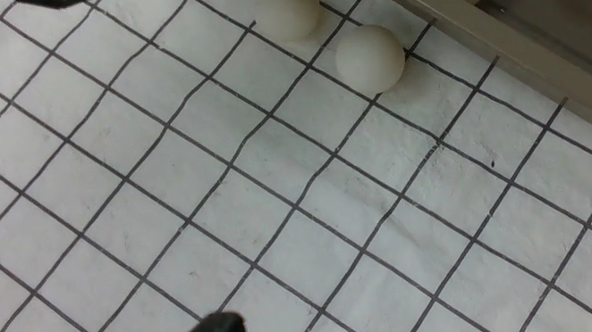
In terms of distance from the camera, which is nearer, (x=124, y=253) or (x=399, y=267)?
(x=399, y=267)

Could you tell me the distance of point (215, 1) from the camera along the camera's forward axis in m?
0.523

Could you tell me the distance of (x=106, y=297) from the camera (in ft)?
1.533

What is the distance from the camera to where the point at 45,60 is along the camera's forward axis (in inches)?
20.95

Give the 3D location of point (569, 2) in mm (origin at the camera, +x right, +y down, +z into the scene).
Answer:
(165, -100, 475)

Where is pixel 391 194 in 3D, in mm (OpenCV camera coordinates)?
(53, 16, 453)

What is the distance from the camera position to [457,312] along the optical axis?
421mm

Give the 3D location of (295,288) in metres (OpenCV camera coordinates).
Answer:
(0.000, 0.067, 0.446)

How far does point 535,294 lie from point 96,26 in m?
0.318

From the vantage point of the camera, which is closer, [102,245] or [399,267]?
[399,267]

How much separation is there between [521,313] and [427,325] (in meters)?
0.050

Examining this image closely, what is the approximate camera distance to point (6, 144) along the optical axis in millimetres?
516

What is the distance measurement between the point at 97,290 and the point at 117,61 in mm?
143

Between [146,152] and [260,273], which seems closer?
[260,273]

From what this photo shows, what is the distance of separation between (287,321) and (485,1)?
225mm

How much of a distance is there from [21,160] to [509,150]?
28.8 cm

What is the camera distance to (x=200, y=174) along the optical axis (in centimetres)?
48.2

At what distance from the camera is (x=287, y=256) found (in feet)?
1.487

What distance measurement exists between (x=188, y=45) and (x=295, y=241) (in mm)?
146

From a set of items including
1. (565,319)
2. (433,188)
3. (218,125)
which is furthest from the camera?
(218,125)

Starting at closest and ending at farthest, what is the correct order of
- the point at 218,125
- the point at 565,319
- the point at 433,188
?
1. the point at 565,319
2. the point at 433,188
3. the point at 218,125

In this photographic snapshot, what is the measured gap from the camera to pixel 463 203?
0.442 metres

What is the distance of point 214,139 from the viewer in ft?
1.603
